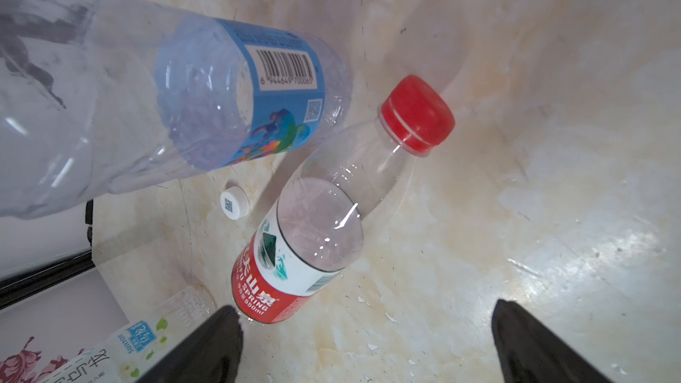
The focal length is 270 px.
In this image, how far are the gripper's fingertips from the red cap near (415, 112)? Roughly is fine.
0.08 meters
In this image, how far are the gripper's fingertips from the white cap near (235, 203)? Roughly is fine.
0.21 meters
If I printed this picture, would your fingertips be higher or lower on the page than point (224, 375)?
higher
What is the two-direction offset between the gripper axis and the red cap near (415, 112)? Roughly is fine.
0.02 meters right / 0.06 meters up
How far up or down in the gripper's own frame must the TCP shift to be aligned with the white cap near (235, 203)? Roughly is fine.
0.06 meters down
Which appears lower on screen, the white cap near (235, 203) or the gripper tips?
the gripper tips
